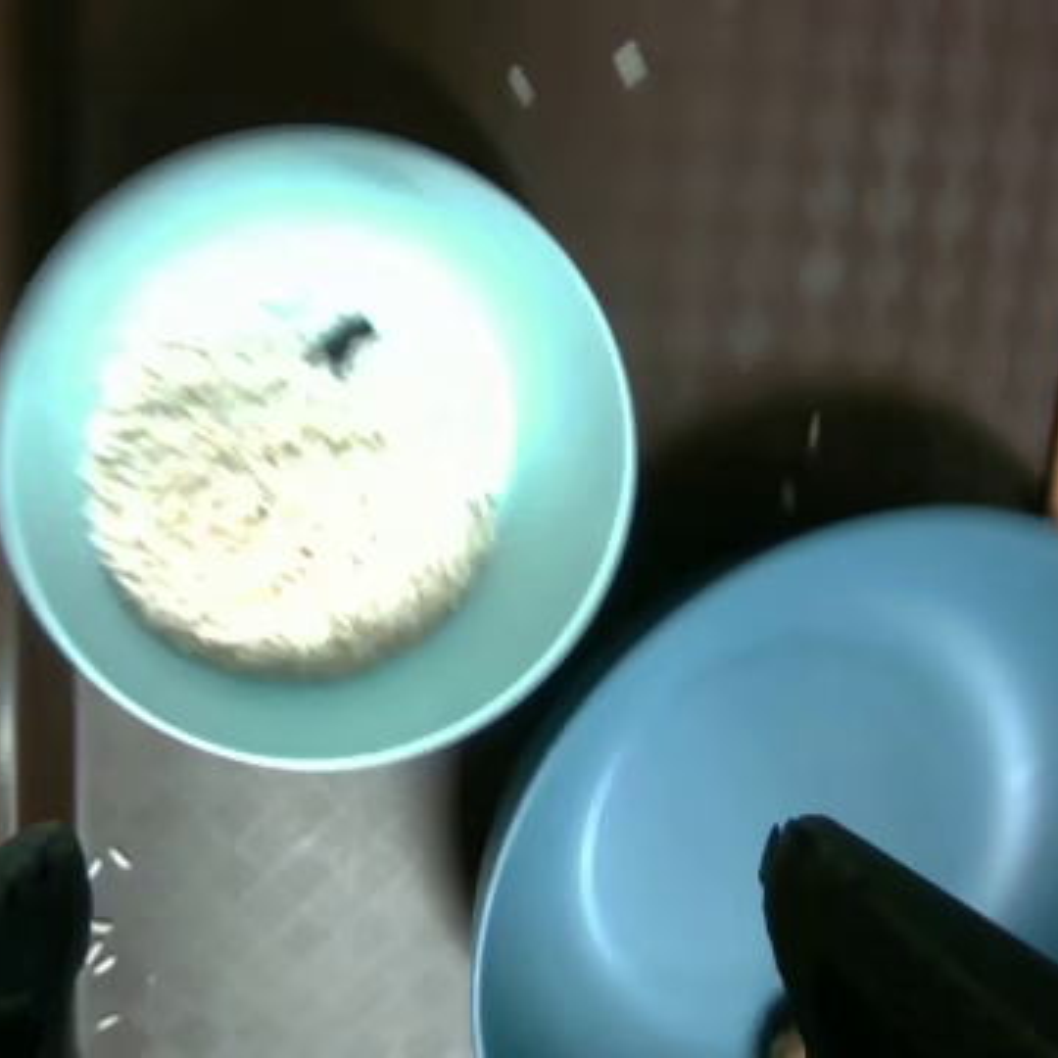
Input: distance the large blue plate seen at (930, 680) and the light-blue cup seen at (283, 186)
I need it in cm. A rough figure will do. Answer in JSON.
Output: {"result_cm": 21}
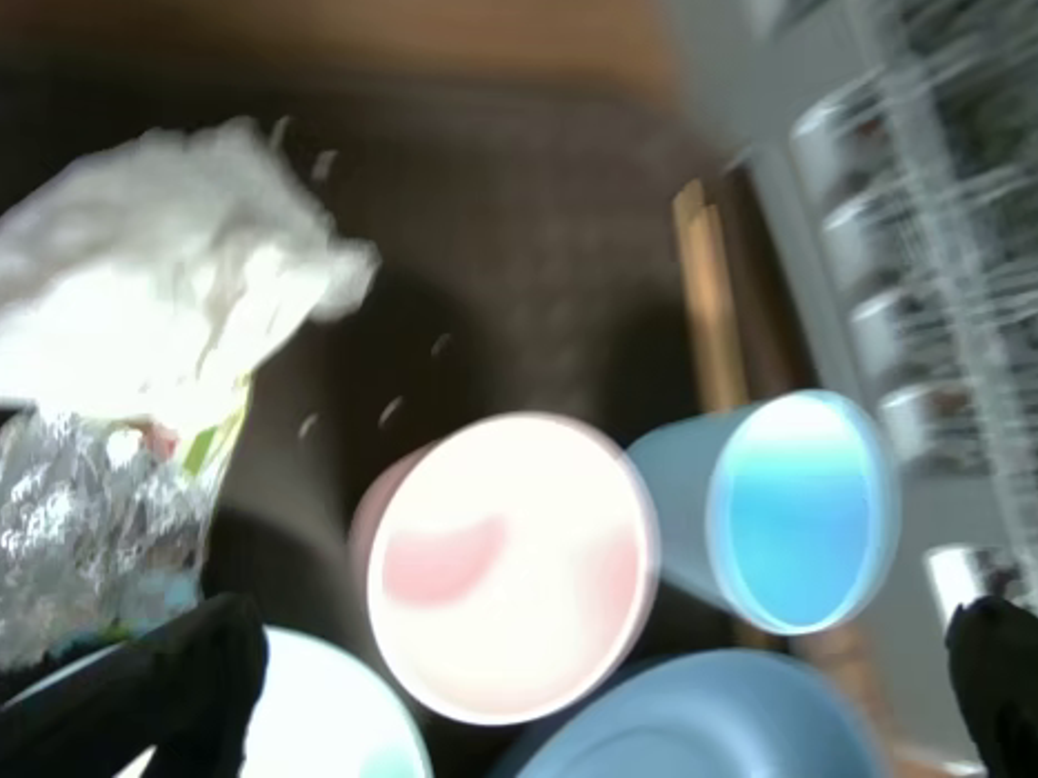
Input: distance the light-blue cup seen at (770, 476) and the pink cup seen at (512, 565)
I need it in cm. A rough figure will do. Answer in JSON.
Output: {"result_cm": 10}
